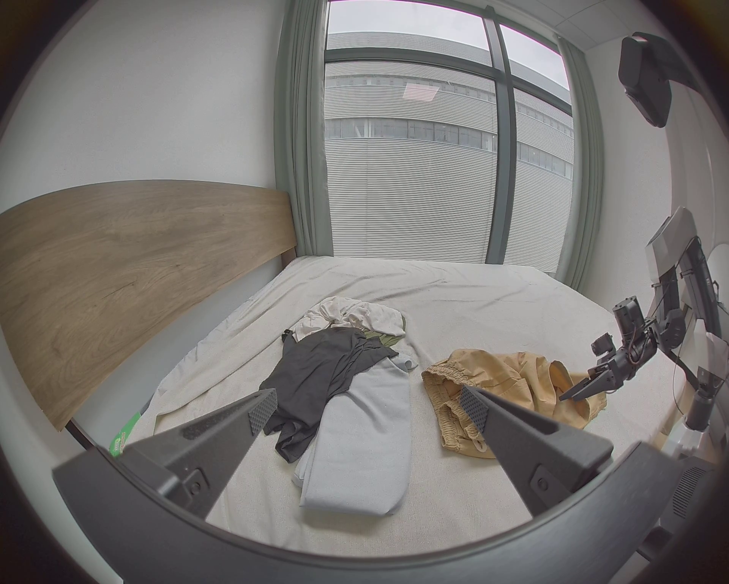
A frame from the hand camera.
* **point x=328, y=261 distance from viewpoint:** 1.28 metres
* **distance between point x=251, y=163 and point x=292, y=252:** 0.66 metres
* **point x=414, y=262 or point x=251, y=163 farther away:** point x=414, y=262
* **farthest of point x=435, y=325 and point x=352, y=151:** point x=352, y=151
